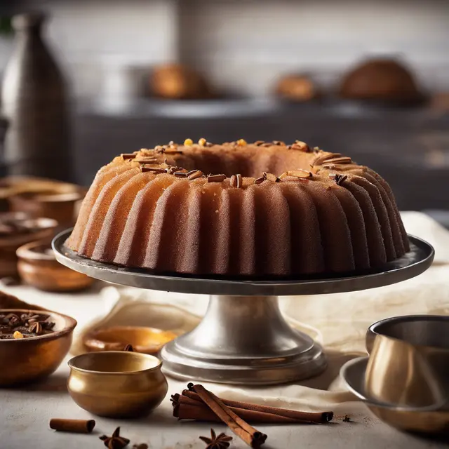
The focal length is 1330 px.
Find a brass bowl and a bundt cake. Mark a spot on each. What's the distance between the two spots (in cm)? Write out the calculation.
Brass bowl: pixel (117, 383), depth ~ 88.1 cm
Bundt cake: pixel (238, 212), depth ~ 94.5 cm
Offset in the image plane ~ 14.0 cm
Depth offset = 94.5 - 88.1 = 6.4 cm
Total distance = sqrt(offset in the image plane**2 + depth offset**2) = sqrt(14.0**2 + 6.4**2) = 15.4 cm
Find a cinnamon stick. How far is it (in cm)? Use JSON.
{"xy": [271, 410], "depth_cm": 89.8}
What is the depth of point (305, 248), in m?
0.94
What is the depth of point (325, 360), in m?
1.01
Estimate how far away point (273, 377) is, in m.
0.97
